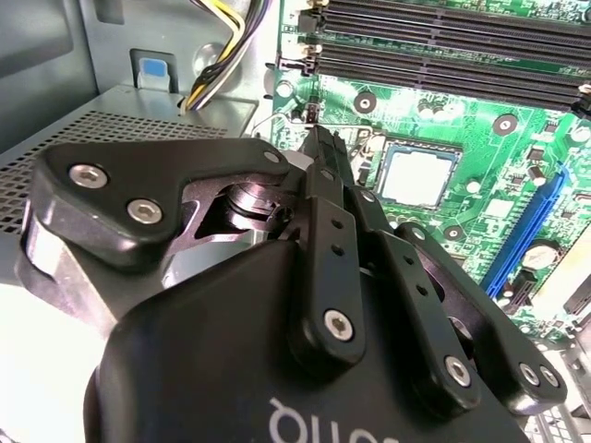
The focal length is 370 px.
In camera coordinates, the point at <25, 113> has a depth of 0.174 meters.
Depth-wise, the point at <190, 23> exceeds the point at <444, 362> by 0.118 meters.
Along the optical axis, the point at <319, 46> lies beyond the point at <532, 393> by 0.093 meters.
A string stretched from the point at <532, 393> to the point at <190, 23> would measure 0.209 meters.
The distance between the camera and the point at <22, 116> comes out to 0.173 meters.
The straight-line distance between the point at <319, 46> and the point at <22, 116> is 0.147 meters.
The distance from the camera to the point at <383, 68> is 0.178 meters.
